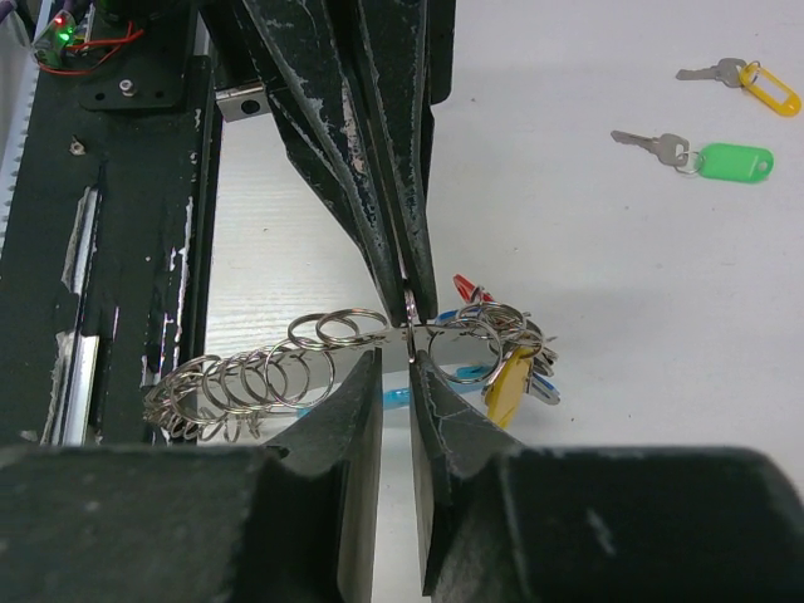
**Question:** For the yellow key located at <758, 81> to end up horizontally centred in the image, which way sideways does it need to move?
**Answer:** left

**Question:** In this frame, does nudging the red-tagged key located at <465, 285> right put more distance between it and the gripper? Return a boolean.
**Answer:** true

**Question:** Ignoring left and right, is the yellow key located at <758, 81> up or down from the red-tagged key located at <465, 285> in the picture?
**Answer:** up

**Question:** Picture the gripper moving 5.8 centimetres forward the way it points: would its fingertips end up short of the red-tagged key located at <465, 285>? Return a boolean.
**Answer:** true

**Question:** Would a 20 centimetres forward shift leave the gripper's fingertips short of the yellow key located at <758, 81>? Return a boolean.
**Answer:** true

